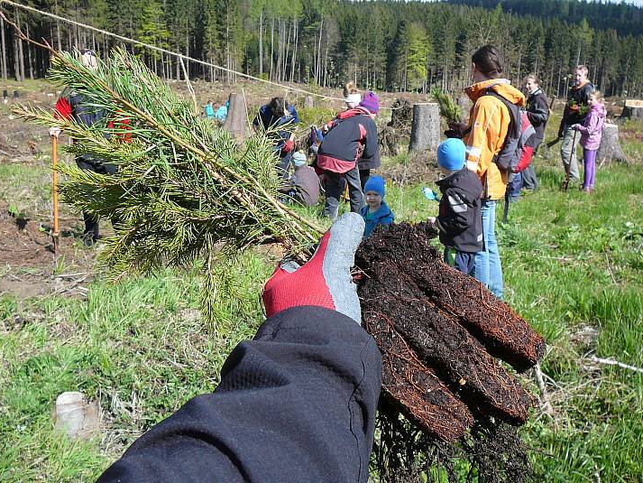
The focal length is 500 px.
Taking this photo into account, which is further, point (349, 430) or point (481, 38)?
point (481, 38)

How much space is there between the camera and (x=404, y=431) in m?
1.59

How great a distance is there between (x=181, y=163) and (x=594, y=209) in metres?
7.12

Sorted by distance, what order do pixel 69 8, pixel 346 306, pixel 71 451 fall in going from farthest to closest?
1. pixel 69 8
2. pixel 71 451
3. pixel 346 306

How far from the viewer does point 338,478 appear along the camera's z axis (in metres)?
0.95

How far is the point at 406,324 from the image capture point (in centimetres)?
147

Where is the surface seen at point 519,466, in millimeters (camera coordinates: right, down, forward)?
(658, 745, 1680)

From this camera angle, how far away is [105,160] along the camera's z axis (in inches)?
69.0

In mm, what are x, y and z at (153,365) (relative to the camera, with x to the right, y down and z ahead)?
(-1143, 842, 3389)

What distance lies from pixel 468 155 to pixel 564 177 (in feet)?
20.7

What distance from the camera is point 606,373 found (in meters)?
3.26

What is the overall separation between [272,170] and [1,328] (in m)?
2.94

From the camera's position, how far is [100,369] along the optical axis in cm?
333

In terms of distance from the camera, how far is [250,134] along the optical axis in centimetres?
198

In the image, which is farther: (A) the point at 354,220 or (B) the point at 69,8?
(B) the point at 69,8

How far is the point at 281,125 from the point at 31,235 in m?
5.95

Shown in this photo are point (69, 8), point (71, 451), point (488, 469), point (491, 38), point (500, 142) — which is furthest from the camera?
point (69, 8)

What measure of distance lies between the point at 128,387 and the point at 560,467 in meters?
2.56

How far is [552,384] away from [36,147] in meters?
17.8

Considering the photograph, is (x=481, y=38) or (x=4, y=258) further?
(x=481, y=38)

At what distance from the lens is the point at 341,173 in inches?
255

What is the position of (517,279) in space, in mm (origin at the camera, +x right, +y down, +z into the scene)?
(1801, 349, 4663)

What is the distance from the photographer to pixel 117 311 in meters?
3.81
